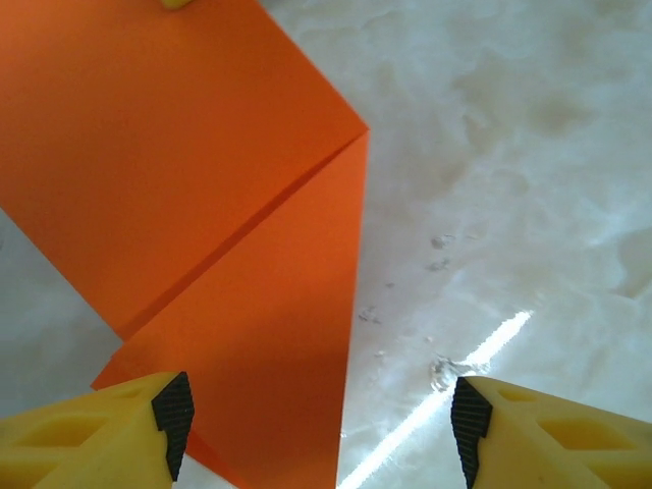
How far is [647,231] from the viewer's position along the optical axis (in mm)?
187

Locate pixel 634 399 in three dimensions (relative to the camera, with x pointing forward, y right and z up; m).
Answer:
(0.177, 0.140, -0.068)

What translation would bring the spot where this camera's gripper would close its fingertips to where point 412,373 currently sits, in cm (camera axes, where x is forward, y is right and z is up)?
(7.7, 3.9, -1.9)

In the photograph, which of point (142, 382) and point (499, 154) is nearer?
point (142, 382)

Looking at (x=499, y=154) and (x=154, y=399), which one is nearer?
(x=154, y=399)

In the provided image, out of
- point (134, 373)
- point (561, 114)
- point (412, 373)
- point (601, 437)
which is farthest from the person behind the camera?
point (561, 114)

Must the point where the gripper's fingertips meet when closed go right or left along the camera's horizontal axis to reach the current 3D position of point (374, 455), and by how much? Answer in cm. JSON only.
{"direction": "right", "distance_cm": 2.2}

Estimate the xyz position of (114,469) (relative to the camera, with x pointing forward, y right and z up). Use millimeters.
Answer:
(62, -32, -35)

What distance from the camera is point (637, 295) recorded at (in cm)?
18.3

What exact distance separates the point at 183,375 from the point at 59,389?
0.340 feet

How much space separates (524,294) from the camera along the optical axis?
178 mm

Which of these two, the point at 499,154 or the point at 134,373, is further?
the point at 499,154

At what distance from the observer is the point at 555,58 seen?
0.638 feet

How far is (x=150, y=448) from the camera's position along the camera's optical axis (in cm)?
7.4

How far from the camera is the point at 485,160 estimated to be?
185 mm

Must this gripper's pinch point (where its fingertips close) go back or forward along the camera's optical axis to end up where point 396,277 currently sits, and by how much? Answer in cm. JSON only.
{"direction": "forward", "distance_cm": 8.1}

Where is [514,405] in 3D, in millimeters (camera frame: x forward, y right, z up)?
(74, 36, -29)

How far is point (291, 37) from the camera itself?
185 mm

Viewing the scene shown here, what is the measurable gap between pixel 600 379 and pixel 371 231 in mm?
122

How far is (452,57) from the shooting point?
7.48 inches

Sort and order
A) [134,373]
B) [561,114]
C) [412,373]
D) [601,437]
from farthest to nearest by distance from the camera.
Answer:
1. [561,114]
2. [412,373]
3. [134,373]
4. [601,437]

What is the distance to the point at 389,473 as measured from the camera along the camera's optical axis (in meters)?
0.16

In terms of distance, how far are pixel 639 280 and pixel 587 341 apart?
39 mm

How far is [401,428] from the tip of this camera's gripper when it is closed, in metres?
0.09

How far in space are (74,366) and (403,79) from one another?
0.19m

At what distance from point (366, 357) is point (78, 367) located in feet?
0.39

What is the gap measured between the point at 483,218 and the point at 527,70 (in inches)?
3.07
